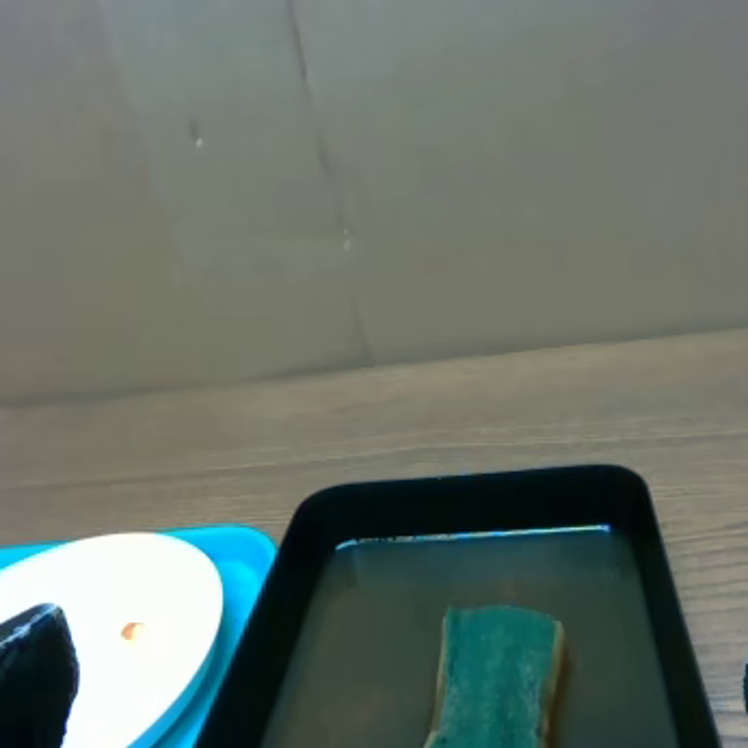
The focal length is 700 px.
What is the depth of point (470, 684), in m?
0.278
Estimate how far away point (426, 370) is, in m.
0.627
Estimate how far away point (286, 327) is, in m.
0.645
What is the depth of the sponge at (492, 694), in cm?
26.8
